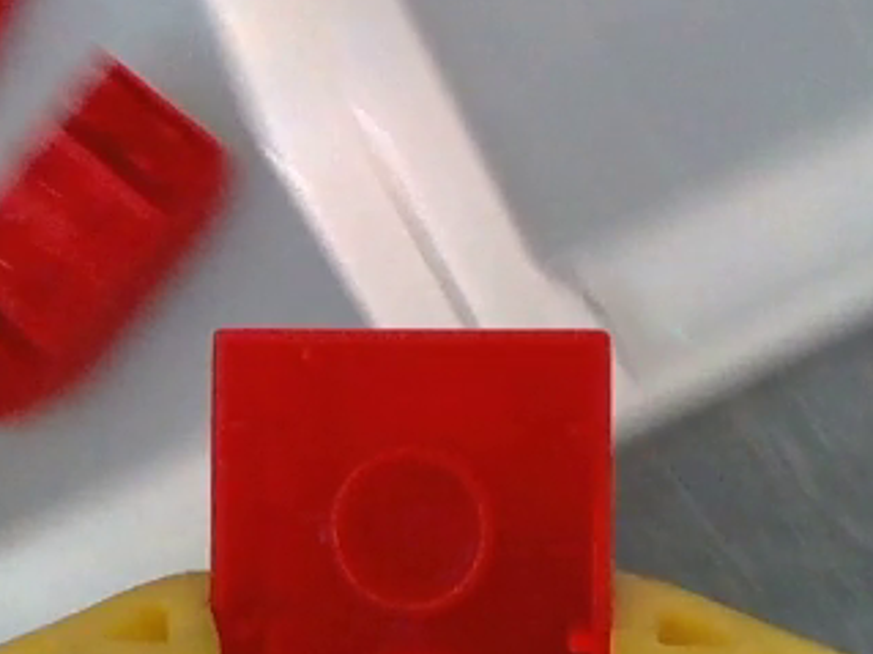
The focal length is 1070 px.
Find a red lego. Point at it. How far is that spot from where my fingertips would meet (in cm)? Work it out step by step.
Where the fingertips would meet: pixel (434, 634), depth ≈ 9.3 cm
Red lego: pixel (409, 480), depth ≈ 7.9 cm
Ahead = object depth − fingertip depth = 7.9 − 9.3 = -1.4 cm
Right of the fingertips ≈ -0.2 cm
Down from the fingertips ≈ -1.7 cm
Total distance = √(ahead² + right² + down²) = √((-1.4)² + (-0.2)² + (-1.7)²) = 2.2 cm
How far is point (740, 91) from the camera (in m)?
0.190
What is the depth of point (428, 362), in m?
0.081
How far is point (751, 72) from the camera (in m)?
0.191
